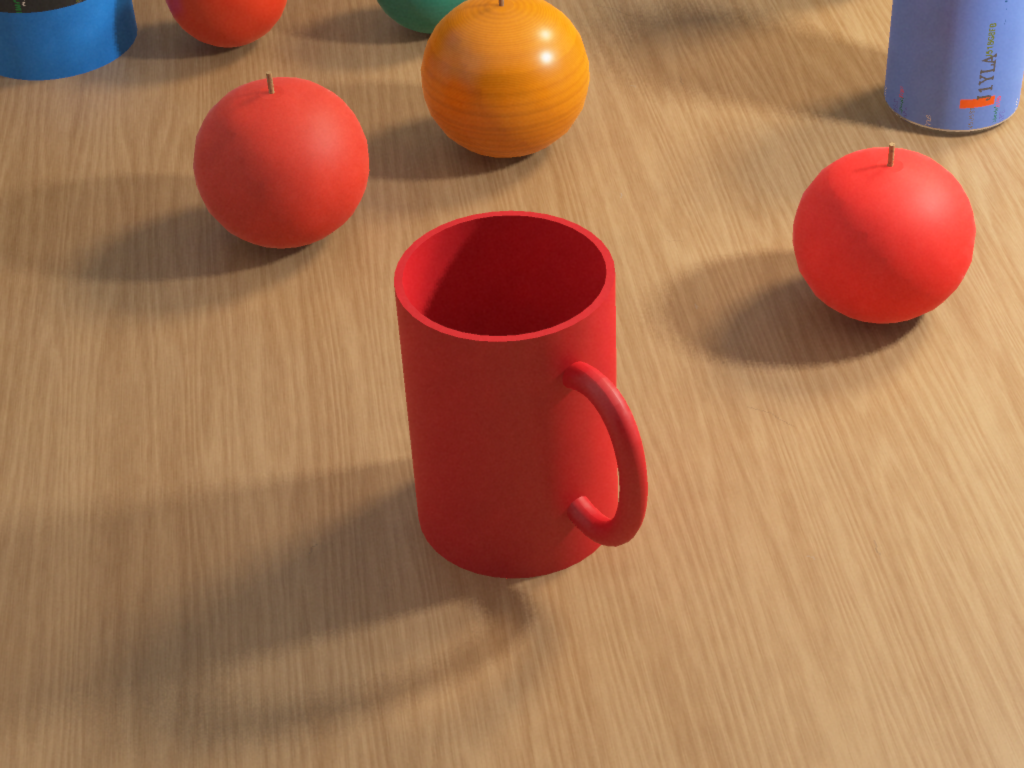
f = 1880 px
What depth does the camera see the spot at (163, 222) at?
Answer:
890 mm
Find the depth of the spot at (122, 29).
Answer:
1012 mm
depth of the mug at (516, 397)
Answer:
642 mm
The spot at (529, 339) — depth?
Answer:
627 mm
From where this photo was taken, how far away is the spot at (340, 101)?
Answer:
849 mm
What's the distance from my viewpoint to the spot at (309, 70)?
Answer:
995 mm
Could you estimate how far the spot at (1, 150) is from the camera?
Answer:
947 mm
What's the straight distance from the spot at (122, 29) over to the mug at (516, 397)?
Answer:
469 mm
